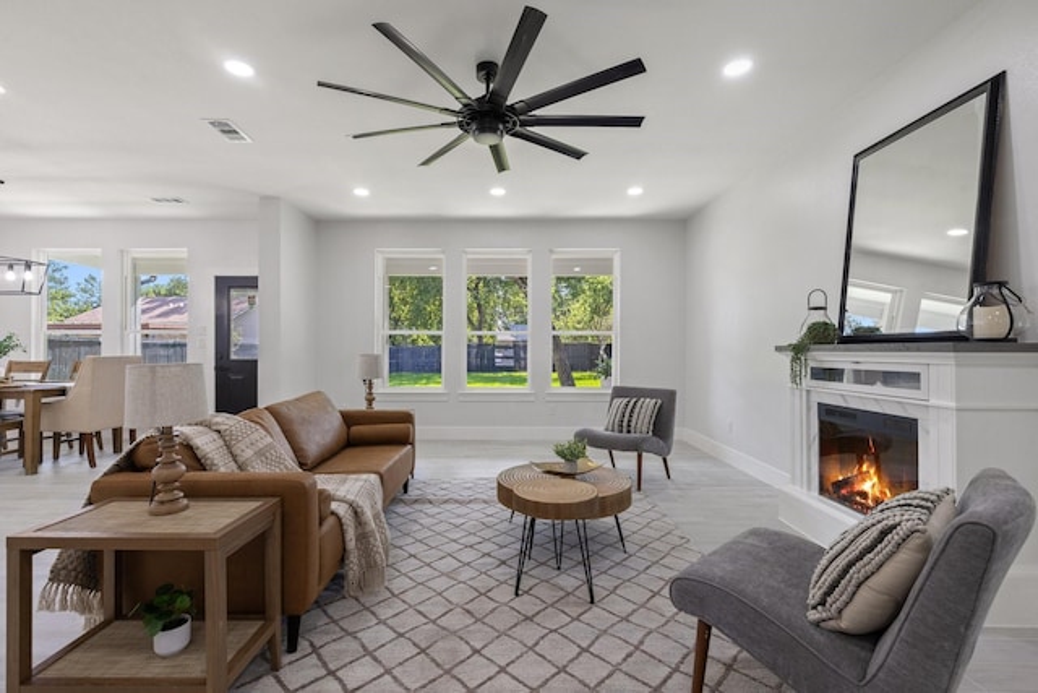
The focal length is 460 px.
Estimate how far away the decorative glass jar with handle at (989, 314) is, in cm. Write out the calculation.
Opposite edges: (960, 312), (1030, 312)
Real size ≈ 30.8 cm
Size in the image = 1030 − 960 = 70 px
Depth = focal length × real size / size in the image = 460 × 30.8 / 70 = 202.4 cm
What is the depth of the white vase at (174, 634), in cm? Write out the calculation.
Opposite edges: (153, 651), (192, 627)
Real size ≈ 14.9 cm
Size in the image = √((192 − 153)² + (651 − 627)²) = 46 px
Depth = focal length × real size / size in the image = 460 × 14.9 / 46 = 149.0 cm
